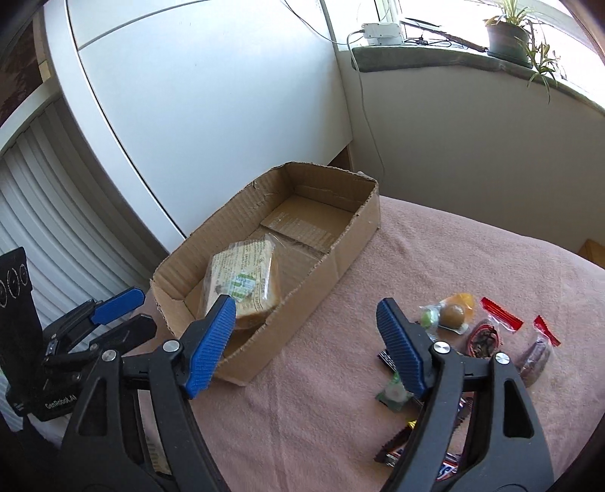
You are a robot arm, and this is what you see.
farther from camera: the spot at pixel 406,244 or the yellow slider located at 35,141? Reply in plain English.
This image doesn't seem to have a yellow slider in it.
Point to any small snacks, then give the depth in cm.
454,314, 17.5cm
